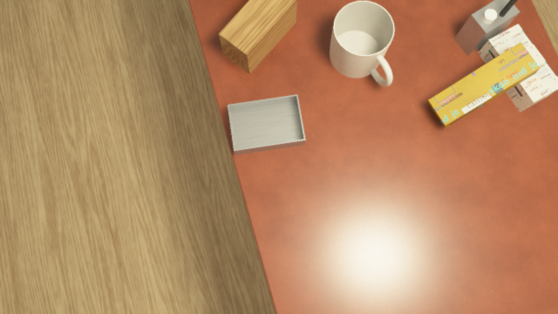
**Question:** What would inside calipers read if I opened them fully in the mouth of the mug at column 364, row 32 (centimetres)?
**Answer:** about 8.6 cm

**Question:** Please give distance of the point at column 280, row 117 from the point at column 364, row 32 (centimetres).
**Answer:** about 19.9 cm

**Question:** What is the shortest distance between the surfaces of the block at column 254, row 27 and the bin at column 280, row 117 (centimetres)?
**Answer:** about 5.5 cm

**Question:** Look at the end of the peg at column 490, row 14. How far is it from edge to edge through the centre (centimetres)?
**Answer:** about 1.8 cm

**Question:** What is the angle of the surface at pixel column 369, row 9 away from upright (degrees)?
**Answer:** about 0°

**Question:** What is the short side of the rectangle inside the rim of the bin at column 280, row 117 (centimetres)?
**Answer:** about 6.9 cm

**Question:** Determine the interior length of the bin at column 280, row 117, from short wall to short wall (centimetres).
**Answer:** about 10.4 cm

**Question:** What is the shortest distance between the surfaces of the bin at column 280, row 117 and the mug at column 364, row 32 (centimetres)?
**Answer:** about 8.1 cm

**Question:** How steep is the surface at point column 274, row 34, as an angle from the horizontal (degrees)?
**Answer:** about 90°

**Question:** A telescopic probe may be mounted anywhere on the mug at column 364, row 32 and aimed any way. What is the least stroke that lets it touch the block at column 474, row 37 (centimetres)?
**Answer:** about 12.0 cm

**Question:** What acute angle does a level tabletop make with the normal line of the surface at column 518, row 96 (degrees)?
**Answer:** about 0°

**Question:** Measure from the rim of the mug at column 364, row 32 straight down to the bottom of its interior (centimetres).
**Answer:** about 8.5 cm

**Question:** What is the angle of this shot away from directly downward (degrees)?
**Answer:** about 14°

